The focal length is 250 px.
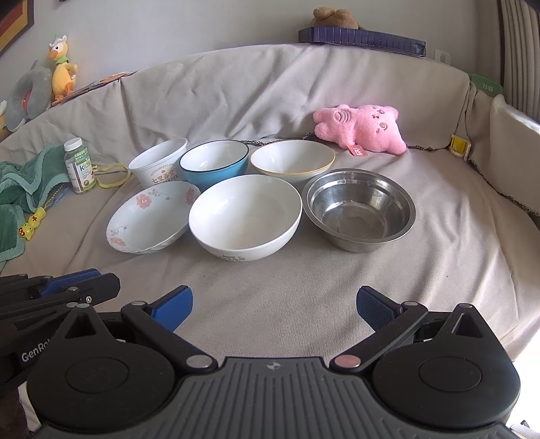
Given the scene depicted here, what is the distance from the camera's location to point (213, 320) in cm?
29.2

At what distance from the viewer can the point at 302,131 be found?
0.66m

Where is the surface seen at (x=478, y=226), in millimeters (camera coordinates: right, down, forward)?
(392, -1, 365)

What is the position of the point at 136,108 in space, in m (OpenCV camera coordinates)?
(-0.415, -0.354, 0.611)

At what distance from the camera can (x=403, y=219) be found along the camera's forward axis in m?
0.34

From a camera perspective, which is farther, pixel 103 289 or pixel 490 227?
pixel 490 227

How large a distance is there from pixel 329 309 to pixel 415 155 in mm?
502

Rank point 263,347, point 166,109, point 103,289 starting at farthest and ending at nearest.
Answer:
point 166,109
point 263,347
point 103,289

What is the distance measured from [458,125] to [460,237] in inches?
19.77

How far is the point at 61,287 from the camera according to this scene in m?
0.11

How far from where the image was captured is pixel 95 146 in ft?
2.17

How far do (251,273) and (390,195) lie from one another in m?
0.25

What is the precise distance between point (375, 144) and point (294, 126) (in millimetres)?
225

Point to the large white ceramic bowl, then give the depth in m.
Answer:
[245,216], 0.409 m

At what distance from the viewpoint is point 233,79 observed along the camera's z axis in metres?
0.58

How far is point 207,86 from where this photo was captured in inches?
23.28

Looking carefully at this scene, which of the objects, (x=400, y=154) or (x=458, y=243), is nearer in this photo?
(x=458, y=243)

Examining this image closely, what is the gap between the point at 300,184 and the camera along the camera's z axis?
404 millimetres
